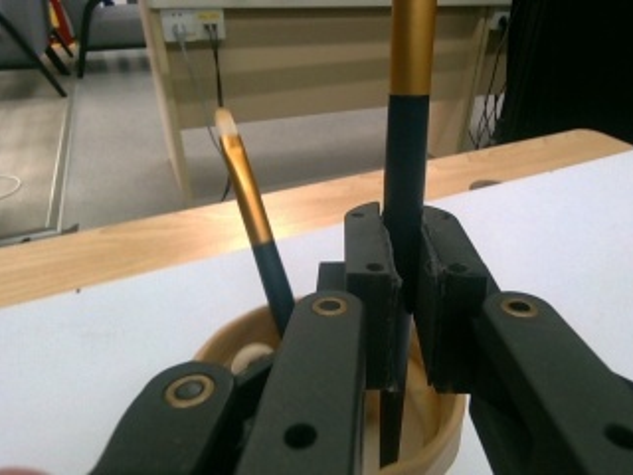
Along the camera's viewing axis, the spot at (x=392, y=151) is 0.09 meters out.
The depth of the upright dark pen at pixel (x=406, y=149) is 0.09 meters.
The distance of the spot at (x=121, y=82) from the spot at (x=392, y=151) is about 3.44 meters.
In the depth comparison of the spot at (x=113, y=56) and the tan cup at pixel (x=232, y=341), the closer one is the tan cup at pixel (x=232, y=341).
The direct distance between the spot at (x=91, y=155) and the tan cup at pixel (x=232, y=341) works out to 2.23 meters.
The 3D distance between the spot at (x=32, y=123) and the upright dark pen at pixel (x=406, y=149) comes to 2.85 meters.
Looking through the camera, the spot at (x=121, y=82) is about 3.07 meters away.
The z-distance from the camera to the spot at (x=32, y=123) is 2.42 meters.
